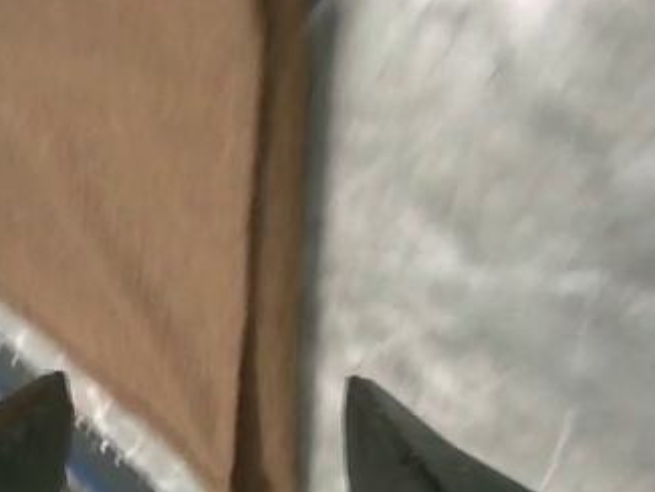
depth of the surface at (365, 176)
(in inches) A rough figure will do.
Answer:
That's 8 inches.
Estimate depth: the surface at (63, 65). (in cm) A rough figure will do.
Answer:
25 centimeters or so.
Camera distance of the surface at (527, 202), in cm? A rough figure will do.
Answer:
Somewhere near 17 centimeters.
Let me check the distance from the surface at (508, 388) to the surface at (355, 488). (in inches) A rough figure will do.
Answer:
Just about 3 inches.
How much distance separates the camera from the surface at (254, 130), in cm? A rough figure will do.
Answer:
Roughly 20 centimeters.
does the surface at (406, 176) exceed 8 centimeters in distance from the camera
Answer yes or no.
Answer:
Yes
